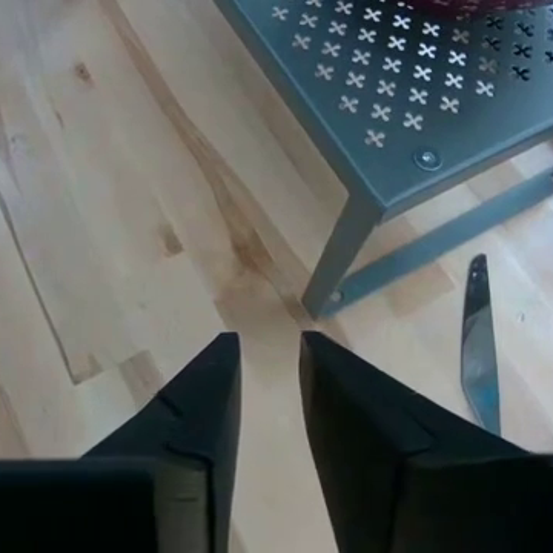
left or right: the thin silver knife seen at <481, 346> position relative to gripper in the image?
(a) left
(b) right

(b) right

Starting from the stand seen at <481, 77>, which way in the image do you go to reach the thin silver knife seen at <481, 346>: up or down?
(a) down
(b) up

(a) down

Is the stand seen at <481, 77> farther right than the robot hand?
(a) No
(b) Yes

(b) Yes

